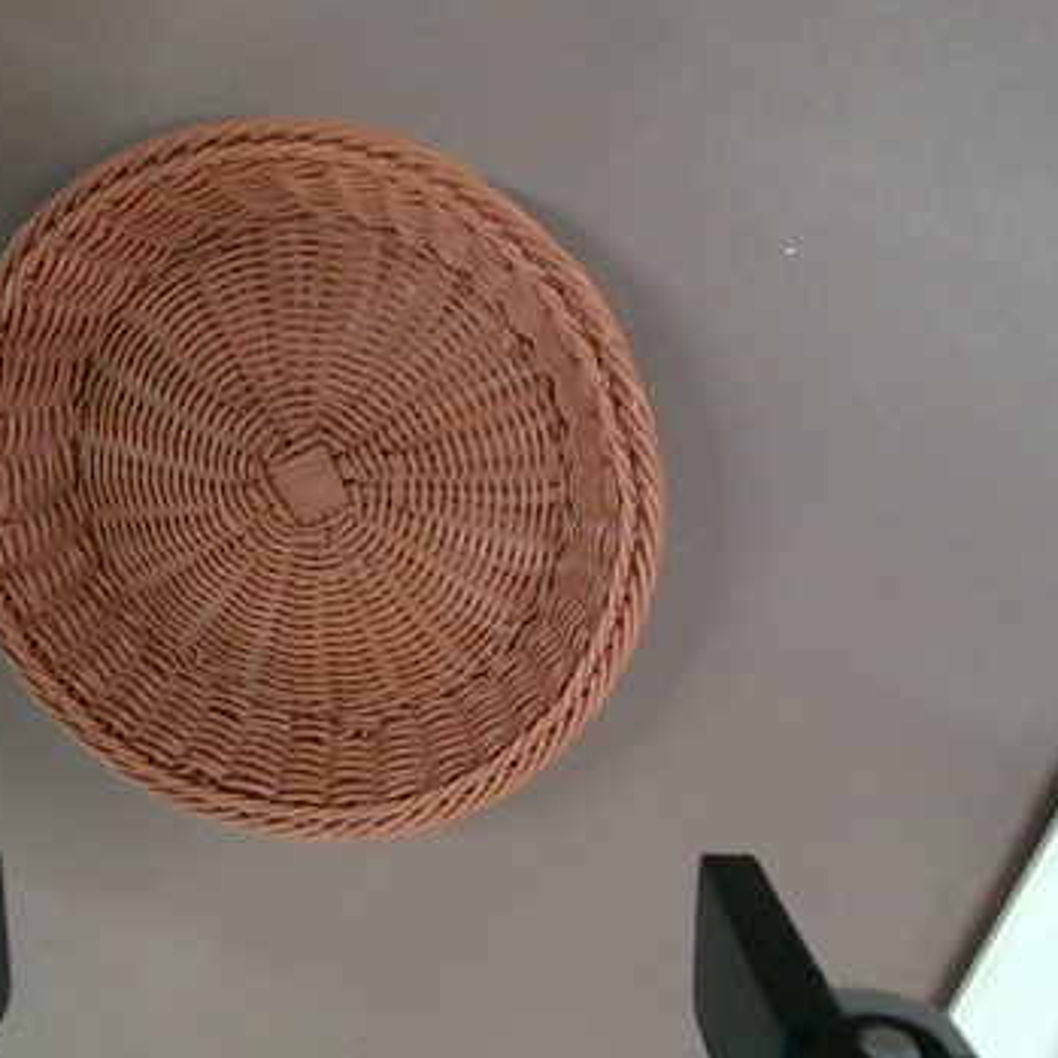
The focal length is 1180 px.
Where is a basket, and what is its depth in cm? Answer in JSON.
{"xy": [307, 462], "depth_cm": 49.7}
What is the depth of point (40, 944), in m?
0.61
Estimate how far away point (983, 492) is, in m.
0.47
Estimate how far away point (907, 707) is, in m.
0.49
